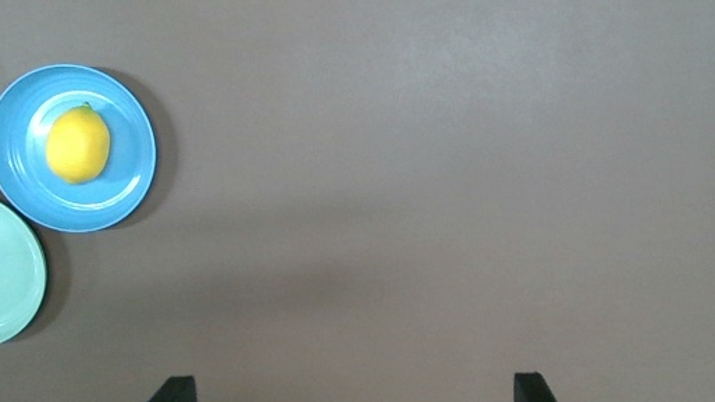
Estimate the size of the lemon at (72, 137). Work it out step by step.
Physical size ≈ 7.9 cm
Edges: (61, 114), (93, 177)
Size in the image = √((93 - 61)² + (177 - 114)²) = 71 px
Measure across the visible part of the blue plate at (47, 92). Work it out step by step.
Physical size ≈ 20.1 cm
Edges: (71, 64), (71, 231)
Size in the image = 231 - 64 = 167 px
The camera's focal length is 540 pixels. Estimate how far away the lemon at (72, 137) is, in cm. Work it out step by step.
Depth = focal length · physical size / size in the image = 540 · 7.9 / 71 = 60.1 cm
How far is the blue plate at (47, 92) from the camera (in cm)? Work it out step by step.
Depth = focal length · physical size / size in the image = 540 · 20.1 / 167 = 65.0 cm
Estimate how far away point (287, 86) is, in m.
0.65
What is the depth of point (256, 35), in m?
0.64
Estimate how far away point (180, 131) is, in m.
0.66
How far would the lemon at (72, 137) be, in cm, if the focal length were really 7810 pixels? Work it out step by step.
Depth = focal length · physical size / size in the image = 7810 · 7.9 / 71 = 869.0 cm
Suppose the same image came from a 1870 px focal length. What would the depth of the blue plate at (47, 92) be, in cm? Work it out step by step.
Depth = focal length · physical size / size in the image = 1870 · 20.1 / 167 = 225.1 cm
